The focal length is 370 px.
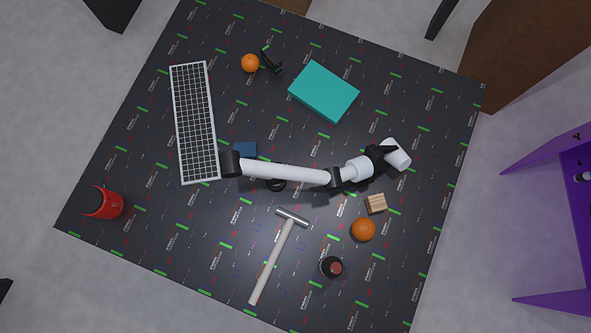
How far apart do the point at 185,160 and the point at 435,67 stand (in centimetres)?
92.9

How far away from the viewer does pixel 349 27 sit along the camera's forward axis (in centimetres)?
232.7

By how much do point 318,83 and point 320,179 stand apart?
0.421 meters

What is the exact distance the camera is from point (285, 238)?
116.3cm

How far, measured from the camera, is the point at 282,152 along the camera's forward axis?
1.250 metres

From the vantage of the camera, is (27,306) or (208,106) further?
(27,306)

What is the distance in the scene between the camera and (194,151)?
123.2 centimetres

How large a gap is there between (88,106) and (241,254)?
5.257 ft

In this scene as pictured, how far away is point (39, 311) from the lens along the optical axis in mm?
1929

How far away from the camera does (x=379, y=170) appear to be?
1151mm

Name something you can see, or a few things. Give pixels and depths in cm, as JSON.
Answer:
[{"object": "block", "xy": [247, 149], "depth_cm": 121.6}, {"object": "box", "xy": [271, 59], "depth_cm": 125.3}, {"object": "cup", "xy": [396, 155], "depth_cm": 112.5}, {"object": "bottle", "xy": [330, 266], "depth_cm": 94.2}]

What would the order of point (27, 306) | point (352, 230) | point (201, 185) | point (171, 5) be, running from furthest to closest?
point (171, 5), point (27, 306), point (201, 185), point (352, 230)

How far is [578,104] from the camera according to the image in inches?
87.12

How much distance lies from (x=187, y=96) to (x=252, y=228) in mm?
506

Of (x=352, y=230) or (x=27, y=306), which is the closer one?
(x=352, y=230)

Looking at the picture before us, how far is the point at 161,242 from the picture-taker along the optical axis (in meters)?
1.179

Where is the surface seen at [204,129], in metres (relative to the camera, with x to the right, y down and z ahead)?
(-0.306, -0.123, 1.250)

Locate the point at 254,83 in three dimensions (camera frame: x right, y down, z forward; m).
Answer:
(-0.143, -0.292, 1.309)
